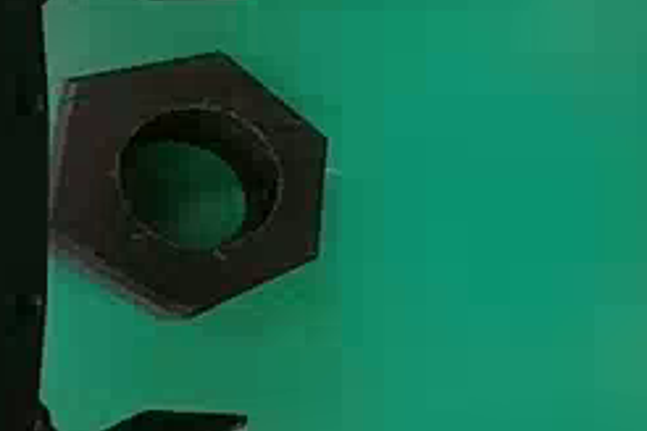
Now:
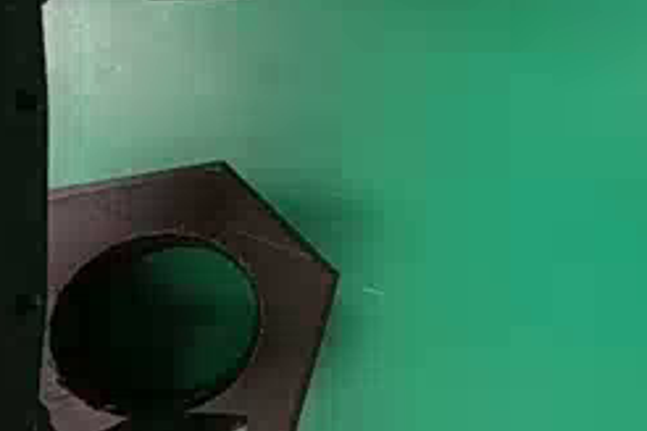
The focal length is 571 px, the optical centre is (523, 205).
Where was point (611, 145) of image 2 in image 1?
[499, 47]
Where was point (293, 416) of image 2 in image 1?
[314, 245]
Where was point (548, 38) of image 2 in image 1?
out of view
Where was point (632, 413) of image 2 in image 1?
[543, 254]
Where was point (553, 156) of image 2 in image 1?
[456, 56]
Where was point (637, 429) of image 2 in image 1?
[549, 266]
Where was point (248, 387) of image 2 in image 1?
[277, 224]
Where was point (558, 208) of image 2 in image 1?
[467, 98]
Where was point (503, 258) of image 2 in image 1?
[431, 140]
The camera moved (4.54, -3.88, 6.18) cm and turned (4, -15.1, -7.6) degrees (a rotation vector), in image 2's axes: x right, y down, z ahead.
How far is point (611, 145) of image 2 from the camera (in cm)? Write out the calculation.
Same point in image 1: (499, 47)
Lens distortion: small
Corrected for the turn = (499, 47) rotated by (-4, 15.1, 7.6) degrees = (669, 94)
Parallax in x = 669 - 611 = 58 px
Pixels from centre = 669 - 523 = 146 px
Depth = (focal length × move right - pixels from centre × move ahead) / parallax = (571 × 4.54 - 146 × 6.18) / 58 = (2592.34 - 902.28) / 58 = 1690.06 / 58 = 29.1 cm
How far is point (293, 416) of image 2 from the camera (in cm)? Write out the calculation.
Same point in image 1: (314, 245)
Lens distortion: small
Corrected for the turn = (314, 245) rotated by (-4, 15.1, 7.6) degrees = (466, 265)
Parallax in x = 466 - 293 = 173 px
Pixels from centre = 466 - 523 = -57 px
Depth = (focal length × move right - pixels from centre × move ahead) / parallax = (571 × 4.54 - (-57) × 6.18) / 173 = (2592.34 - (-352.26)) / 173 = 2944.6 / 173 = 17.0 cm
